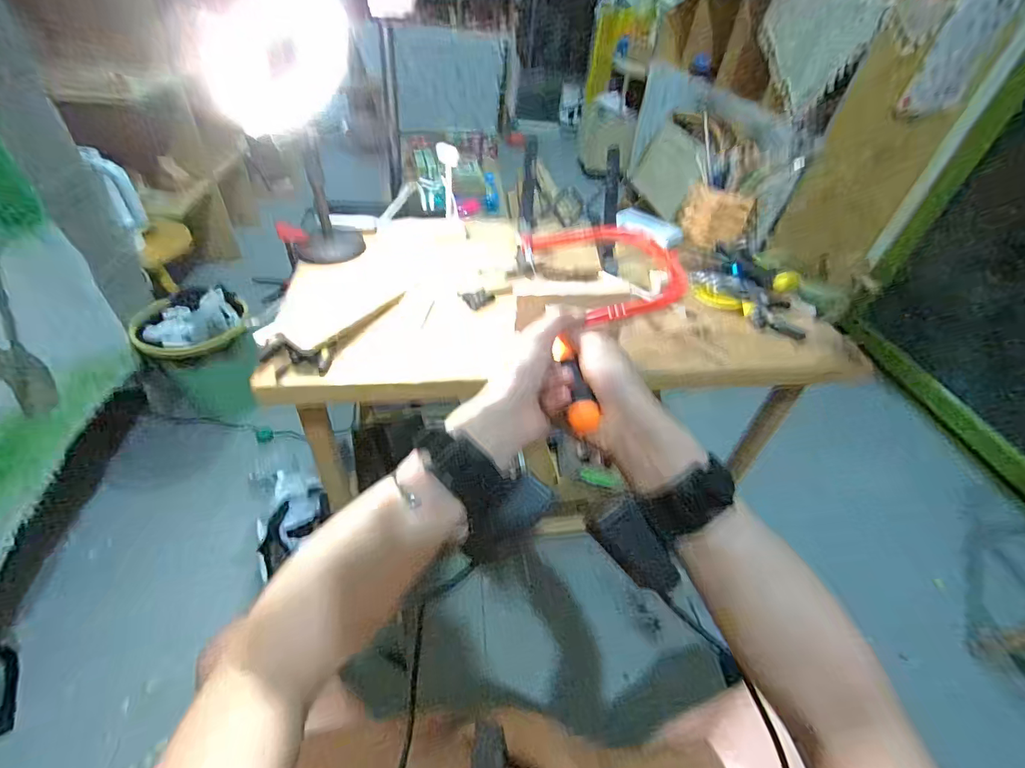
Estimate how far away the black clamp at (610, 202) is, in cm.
76.9
